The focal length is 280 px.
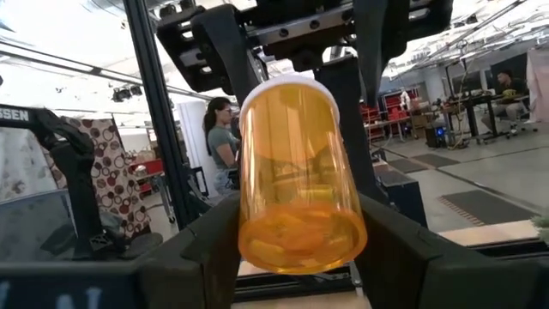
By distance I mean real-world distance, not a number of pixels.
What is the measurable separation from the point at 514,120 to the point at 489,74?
37.02 inches

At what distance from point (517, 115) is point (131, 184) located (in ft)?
20.386

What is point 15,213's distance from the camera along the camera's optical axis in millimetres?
1584

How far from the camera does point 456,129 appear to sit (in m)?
5.088

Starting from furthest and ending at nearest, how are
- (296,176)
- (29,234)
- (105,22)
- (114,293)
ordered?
(105,22) > (29,234) > (296,176) > (114,293)

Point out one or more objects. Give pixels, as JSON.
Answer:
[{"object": "person", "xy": [224, 138]}]

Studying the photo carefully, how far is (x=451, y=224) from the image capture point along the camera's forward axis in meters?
2.495

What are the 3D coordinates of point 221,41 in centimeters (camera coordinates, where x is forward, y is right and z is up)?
(16.6, -3.1, 6.6)

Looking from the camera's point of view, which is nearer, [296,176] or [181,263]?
[181,263]

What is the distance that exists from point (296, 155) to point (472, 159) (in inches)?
208.43

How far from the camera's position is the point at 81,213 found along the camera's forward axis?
0.652m

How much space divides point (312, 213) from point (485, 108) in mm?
6248

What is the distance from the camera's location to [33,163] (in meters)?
2.059

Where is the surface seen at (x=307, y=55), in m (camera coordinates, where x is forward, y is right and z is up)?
(0.205, 0.025, 0.072)

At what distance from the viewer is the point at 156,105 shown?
0.549m

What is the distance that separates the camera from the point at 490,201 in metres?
2.769

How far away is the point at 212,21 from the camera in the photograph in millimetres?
166

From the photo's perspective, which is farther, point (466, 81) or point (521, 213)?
point (466, 81)
